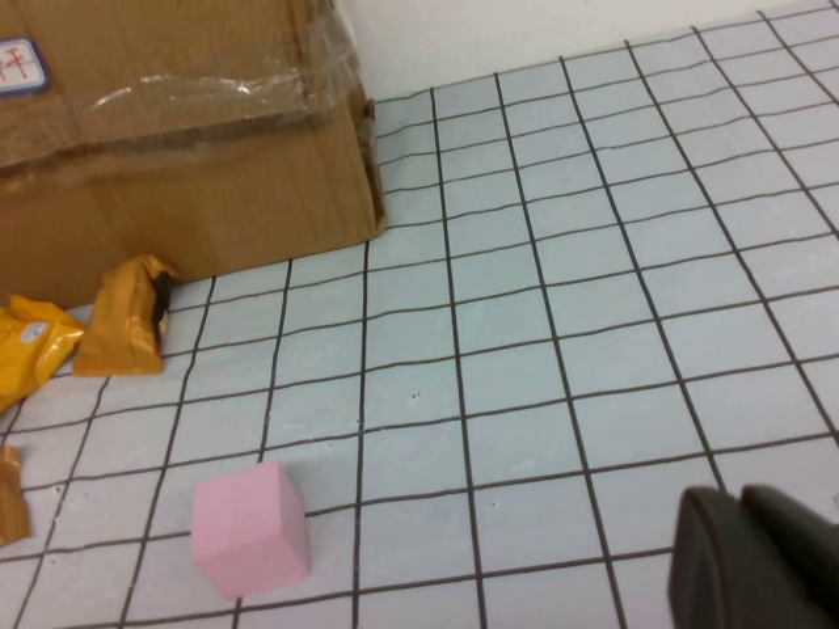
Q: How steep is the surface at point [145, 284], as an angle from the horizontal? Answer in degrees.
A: 79
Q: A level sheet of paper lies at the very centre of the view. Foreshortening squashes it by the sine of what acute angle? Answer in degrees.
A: 42
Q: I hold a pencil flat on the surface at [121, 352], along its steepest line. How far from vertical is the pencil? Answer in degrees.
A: 2
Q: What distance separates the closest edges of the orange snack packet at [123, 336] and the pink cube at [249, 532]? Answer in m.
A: 0.123
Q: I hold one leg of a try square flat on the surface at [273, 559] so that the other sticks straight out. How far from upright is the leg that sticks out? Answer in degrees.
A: 88
